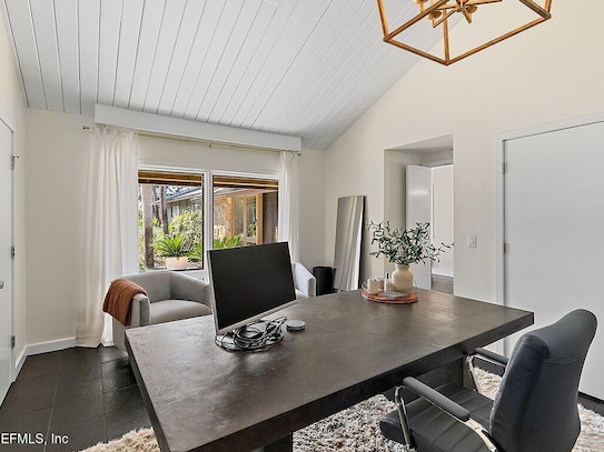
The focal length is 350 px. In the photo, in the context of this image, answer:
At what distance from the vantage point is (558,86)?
2.74 meters

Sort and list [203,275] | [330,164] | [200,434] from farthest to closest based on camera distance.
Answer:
[330,164] > [203,275] > [200,434]

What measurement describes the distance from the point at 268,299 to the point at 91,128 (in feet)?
10.3

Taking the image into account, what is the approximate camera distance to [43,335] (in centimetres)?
344

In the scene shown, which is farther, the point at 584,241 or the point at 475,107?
the point at 475,107

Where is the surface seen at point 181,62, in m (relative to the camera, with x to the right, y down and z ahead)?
(-1.09, -1.48, 3.11)

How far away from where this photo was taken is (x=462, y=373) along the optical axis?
192cm

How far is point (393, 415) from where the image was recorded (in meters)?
1.49

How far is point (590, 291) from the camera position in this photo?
2625mm

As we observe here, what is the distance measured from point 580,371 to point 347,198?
12.4 feet

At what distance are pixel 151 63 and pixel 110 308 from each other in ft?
7.41

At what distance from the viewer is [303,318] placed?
1836mm

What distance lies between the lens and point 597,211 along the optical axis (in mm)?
2554

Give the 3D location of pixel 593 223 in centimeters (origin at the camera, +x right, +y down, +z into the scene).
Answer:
(216, -2, 258)

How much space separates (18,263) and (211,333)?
2.58m

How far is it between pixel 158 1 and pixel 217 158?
2.08m

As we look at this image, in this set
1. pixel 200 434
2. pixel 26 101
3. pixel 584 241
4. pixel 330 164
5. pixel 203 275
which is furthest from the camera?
pixel 330 164

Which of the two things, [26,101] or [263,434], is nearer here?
[263,434]

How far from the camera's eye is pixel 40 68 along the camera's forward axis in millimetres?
2920

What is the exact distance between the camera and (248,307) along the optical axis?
144cm

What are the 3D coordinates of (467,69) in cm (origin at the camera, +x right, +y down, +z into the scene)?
(161, -152, 335)

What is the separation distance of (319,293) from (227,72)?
3.12 metres

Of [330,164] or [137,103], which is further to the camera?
[330,164]
